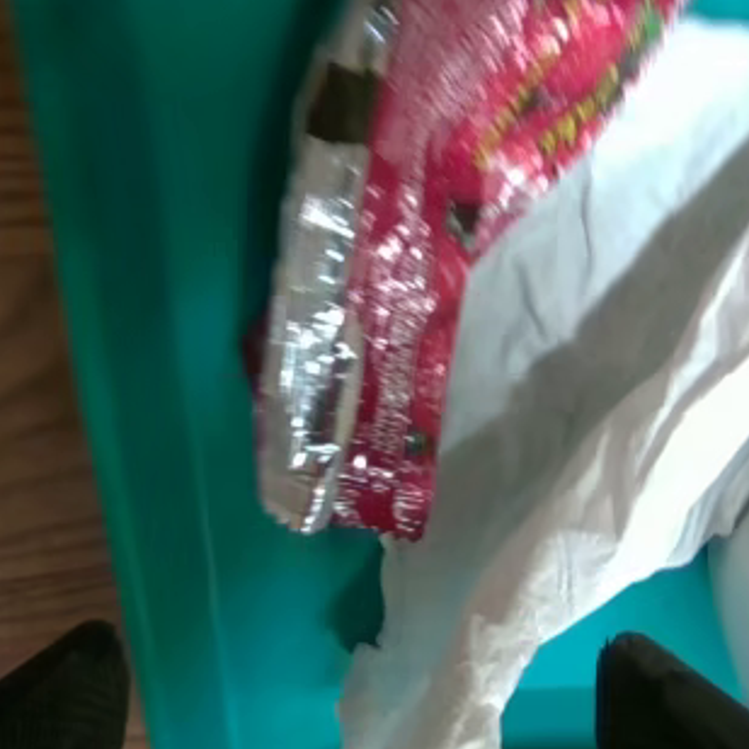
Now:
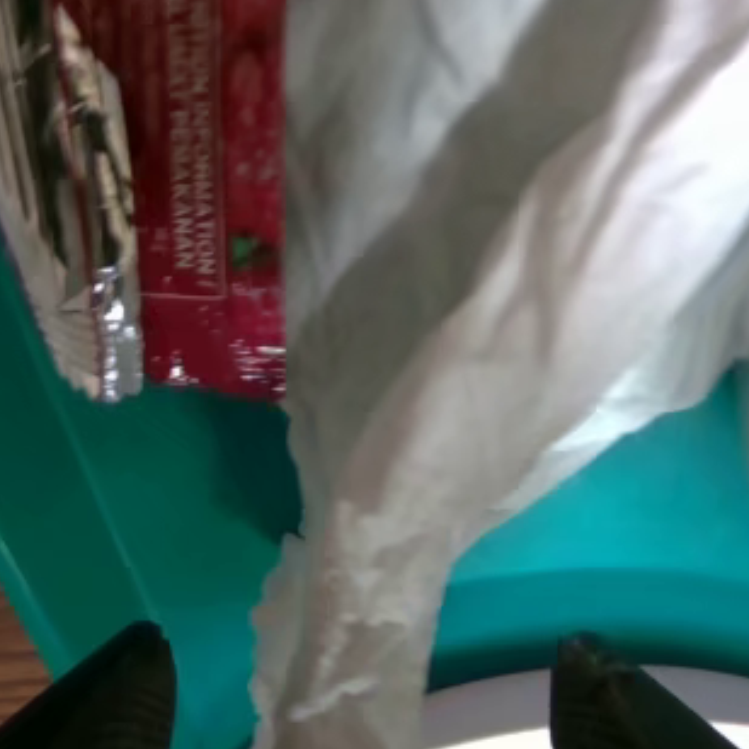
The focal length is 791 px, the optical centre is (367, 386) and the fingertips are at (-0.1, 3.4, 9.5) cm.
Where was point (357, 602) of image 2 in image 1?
[477, 686]
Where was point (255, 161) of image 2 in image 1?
[434, 387]
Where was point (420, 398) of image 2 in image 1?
[535, 548]
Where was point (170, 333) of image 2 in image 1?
[358, 491]
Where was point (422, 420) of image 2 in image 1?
[535, 563]
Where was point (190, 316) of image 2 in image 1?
[372, 480]
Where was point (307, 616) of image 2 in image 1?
[432, 697]
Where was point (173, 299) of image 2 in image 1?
[364, 468]
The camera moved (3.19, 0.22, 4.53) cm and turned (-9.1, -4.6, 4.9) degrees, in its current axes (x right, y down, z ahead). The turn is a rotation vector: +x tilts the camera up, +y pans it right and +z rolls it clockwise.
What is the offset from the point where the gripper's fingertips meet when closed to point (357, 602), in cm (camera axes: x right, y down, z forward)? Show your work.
In image 1: (477, 686)
Lens distortion: small
Corrected for the turn = (477, 686) rotated by (9.1, 4.6, -4.9) degrees = (556, 540)
Shift in x = 556 - 357 = 199 px
Pixels from centre = 556 - 367 = 189 px
Depth = (focal length * move right - pixels from centre * move ahead) / shift = (791 * 3.19 - 189 * 4.53) / 199 = (2523.29 - 856.17) / 199 = 1667.12 / 199 = 8.4 cm
Right of the camera = (x - centre x) * depth / focal length = (357 - 367) * 8.4 / 791 = -0.1 cm
Down from the camera = (y - centre y) * depth / focal length = (602 - 386) * 8.4 / 791 = 2.3 cm
Offset = (right, down, depth) - fingertips = (-0.1, 2.3, 8.4) - (-0.1, 3.4, 9.5) = (0.0, -1.1, -1.1) cm
Between the fingers? maybe
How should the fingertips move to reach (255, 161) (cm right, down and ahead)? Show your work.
In image 1: (434, 387)
Lens distortion: small
Corrected for the turn = (434, 387) rotated by (9.1, 4.6, -4.9) degrees = (494, 251)
Shift in x = 494 - 255 = 239 px
Pixels from centre = 494 - 367 = 127 px
Depth = (focal length * move right - pixels from centre * move ahead) / shift = (791 * 3.19 - 127 * 4.53) / 239 = (2523.29 - 575.31) / 239 = 1947.98 / 239 = 8.2 cm
Right of the camera = (x - centre x) * depth / focal length = (255 - 367) * 8.2 / 791 = -1.2 cm
Down from the camera = (y - centre y) * depth / focal length = (161 - 386) * 8.2 / 791 = -2.3 cm
Offset = (right, down, depth) - fingertips = (-1.2, -2.3, 8.2) - (-0.1, 3.4, 9.5) = (-1.1, -5.7, -1.3) cm
Between the fingers? no
